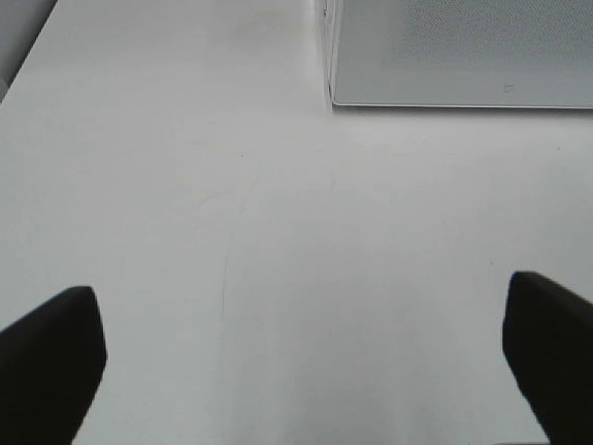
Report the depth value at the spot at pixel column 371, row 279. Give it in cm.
39.5 cm
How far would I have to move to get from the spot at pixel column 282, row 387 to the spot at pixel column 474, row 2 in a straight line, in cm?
33.9 cm
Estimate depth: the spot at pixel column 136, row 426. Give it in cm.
32.9 cm
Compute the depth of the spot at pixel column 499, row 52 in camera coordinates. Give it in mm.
453 mm
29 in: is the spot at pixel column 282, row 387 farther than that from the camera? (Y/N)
N
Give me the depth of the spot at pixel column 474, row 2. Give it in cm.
41.5 cm
